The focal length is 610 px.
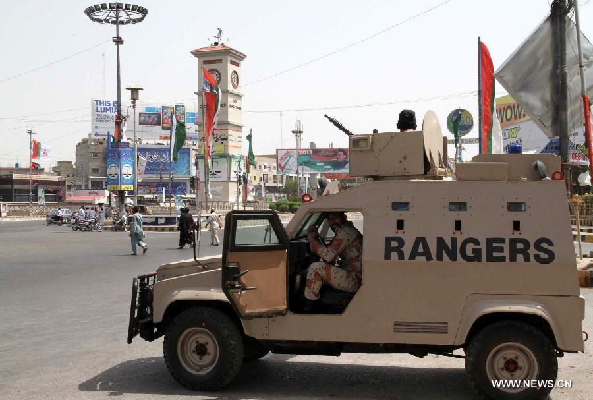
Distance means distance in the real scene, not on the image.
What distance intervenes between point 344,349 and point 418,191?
1.64 metres

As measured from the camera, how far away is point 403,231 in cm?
558

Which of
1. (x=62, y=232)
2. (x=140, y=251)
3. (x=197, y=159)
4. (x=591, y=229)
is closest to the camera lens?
(x=140, y=251)

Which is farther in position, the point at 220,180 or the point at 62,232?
the point at 220,180

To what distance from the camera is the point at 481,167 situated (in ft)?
18.2

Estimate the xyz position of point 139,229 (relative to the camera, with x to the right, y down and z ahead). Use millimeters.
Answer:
(-5310, 1002, 20766)

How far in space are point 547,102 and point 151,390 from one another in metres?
8.54

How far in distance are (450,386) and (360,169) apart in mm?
2321

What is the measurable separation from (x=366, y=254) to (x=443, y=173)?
5.12 ft

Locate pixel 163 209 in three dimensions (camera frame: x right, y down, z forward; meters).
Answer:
(-16.83, 1.16, 77.50)

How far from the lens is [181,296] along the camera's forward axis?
232 inches

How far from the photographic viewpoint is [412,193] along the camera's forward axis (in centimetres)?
562

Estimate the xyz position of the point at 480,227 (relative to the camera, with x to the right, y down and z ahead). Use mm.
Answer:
(1639, 246, 5469)

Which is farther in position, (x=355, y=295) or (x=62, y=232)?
(x=62, y=232)

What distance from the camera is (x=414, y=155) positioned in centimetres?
611

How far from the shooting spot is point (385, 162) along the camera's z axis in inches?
244

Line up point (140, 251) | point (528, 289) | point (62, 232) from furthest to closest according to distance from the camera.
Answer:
point (62, 232), point (140, 251), point (528, 289)

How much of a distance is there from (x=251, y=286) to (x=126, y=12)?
42753 millimetres

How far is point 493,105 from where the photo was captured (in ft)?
57.1

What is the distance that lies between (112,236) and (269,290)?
2999cm

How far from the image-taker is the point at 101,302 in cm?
1123

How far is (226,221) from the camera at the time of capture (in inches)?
233

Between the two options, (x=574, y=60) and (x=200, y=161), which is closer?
(x=574, y=60)
